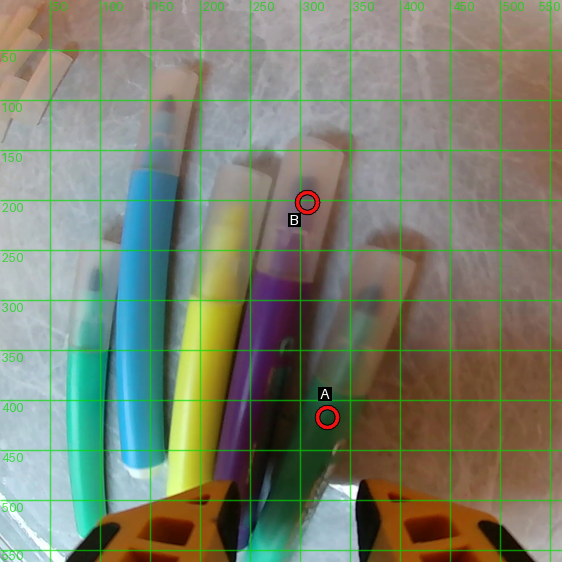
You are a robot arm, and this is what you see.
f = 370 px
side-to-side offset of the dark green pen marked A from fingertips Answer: Right: 0.8 centimeters
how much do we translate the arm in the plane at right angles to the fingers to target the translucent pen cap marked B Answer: Right: 0.3 centimeters, then up: 6.4 centimeters
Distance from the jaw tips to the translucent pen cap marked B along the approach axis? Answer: 4.1 centimeters
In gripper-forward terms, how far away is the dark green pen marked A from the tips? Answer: 1.1 centimeters
